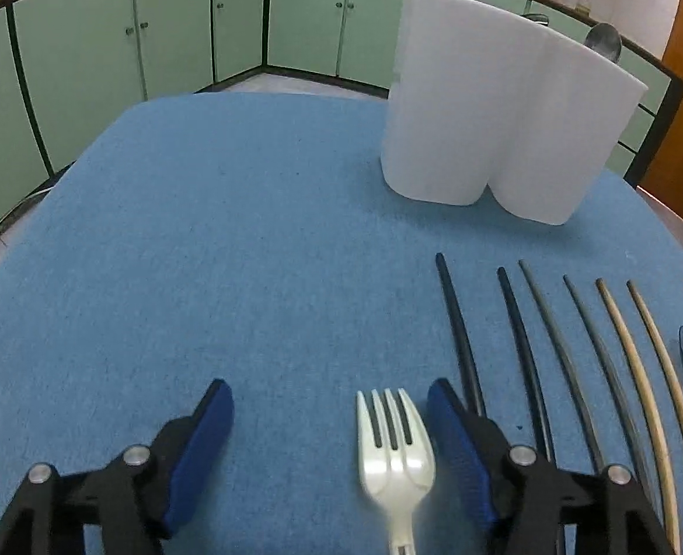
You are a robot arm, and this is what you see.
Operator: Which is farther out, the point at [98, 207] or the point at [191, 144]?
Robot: point at [191, 144]
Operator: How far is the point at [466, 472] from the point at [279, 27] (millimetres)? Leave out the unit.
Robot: 2160
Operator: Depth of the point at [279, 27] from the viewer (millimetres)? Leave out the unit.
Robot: 1630
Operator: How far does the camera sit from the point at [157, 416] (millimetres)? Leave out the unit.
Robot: 111
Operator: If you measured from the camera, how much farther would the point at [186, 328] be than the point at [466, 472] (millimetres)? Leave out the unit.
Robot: 58
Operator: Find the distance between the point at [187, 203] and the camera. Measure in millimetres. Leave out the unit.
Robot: 190
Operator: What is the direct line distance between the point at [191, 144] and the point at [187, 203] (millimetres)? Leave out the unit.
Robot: 75
